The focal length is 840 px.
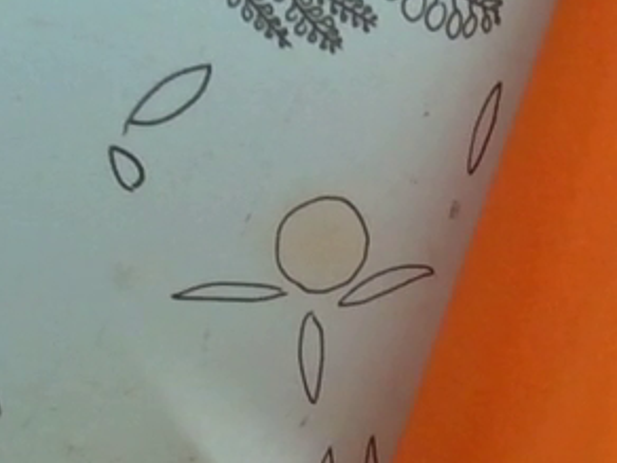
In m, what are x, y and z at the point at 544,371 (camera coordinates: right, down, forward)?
(0.025, 0.015, 0.085)

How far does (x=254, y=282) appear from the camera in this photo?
0.08 m

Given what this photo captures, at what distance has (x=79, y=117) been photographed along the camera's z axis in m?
0.07

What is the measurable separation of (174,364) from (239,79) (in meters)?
0.03

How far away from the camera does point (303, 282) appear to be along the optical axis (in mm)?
78

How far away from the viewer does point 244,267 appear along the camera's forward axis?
0.248ft

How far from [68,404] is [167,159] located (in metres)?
0.02

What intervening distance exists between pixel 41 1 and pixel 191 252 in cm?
2.3

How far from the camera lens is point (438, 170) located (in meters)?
0.08

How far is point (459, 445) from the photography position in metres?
0.08

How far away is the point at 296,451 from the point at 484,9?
1.81 inches

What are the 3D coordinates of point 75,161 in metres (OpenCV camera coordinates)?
(-0.019, -0.005, 0.069)

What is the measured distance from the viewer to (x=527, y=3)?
0.248 feet

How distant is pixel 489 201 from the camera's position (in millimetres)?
80

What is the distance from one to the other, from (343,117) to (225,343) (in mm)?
23

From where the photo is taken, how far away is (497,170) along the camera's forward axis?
0.08m

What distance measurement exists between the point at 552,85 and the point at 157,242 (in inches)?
1.52

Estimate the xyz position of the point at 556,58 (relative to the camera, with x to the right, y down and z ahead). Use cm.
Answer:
(2.3, -1.6, 7.7)
